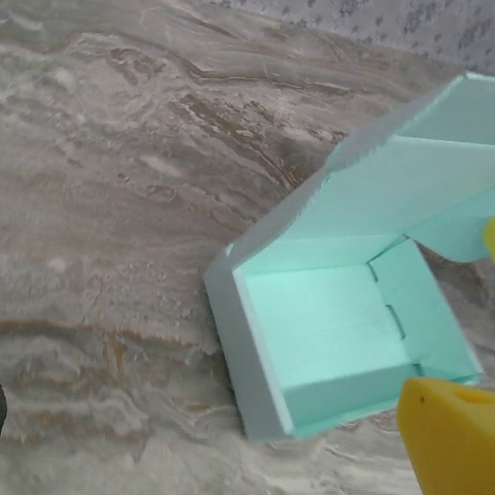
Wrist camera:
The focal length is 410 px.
how much further forward from the fingertips to the box at <325, 330>
I need it in mm. Return JSON.
Answer:
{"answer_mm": 153}
Is the box at <325, 330> left or right of the robot hand? Return JSON.
Answer:
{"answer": "right"}
